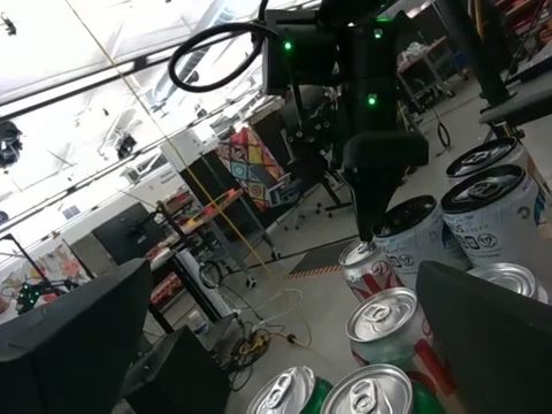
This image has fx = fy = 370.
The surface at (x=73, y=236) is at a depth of 14 feet.
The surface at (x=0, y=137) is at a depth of 11 feet.
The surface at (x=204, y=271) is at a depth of 11 feet.
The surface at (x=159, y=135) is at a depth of 16 feet.
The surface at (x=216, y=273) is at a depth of 12 feet.
